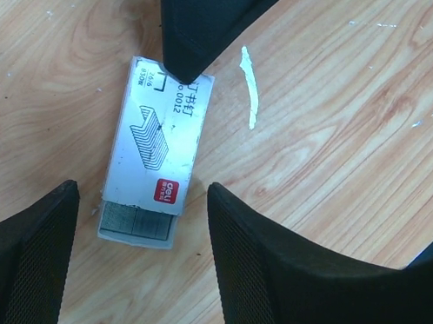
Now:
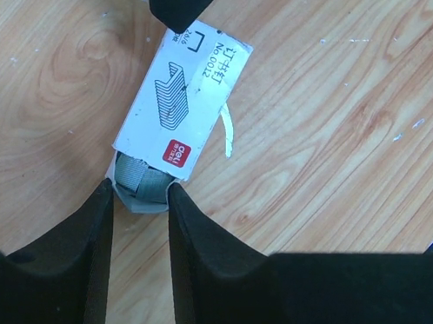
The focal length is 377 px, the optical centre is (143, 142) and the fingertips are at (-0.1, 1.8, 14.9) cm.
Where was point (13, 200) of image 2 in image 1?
[36, 153]
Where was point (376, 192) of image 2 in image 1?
[391, 176]
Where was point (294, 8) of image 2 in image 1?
out of view
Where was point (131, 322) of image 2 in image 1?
[142, 286]
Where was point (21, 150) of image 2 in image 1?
[49, 104]
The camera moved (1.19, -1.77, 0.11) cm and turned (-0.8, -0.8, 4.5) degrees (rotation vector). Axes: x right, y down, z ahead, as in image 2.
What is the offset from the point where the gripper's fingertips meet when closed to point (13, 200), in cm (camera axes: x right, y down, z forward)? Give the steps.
Match in image 1: (36, 153)
Lens distortion: small
Without the rotation = (36, 153) rotated by (0.8, 0.8, -4.5) degrees = (43, 156)
Shift in y = 156 - 200 = -44 px
Pixels from centre = 156 - 142 = 14 px
Depth = (focal length × move down - pixels from centre × move ahead) / shift = (377 × (-1.77) - 14 × 0.11) / (-44) = (-667.29 - 1.54) / (-44) = -668.83 / (-44) = 15.2 cm
Right of the camera = (x - centre x) × depth / focal length = (13 - 143) × 15.2 / 377 = -5.2 cm
Down from the camera = (y - centre y) × depth / focal length = (200 - 142) × 15.2 / 377 = 2.3 cm
Offset = (right, down, depth) - fingertips = (-5.2, 2.3, 15.2) - (-0.1, 1.8, 14.9) = (-5.1, 0.5, 0.3) cm
Would closing now pinch that exact spot? no
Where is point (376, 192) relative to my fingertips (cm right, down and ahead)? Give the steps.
Match in image 1: (391, 176)
Lens distortion: small
Without the rotation = (391, 176) rotated by (0.8, 0.8, -4.5) degrees = (400, 151)
Shift in y = 151 - 192 = -41 px
Pixels from centre = 151 - 142 = 9 px
Depth = (focal length × move down - pixels from centre × move ahead) / shift = (377 × (-1.77) - 9 × 0.11) / (-41) = (-667.29 - 0.99) / (-41) = -668.28 / (-41) = 16.3 cm
Right of the camera = (x - centre x) × depth / focal length = (376 - 143) × 16.3 / 377 = 10.1 cm
Down from the camera = (y - centre y) × depth / focal length = (192 - 142) × 16.3 / 377 = 2.2 cm
Offset = (right, down, depth) - fingertips = (10.1, 2.2, 16.3) - (-0.1, 1.8, 14.9) = (10.2, 0.4, 1.4) cm
Would closing now pinch that exact spot? no
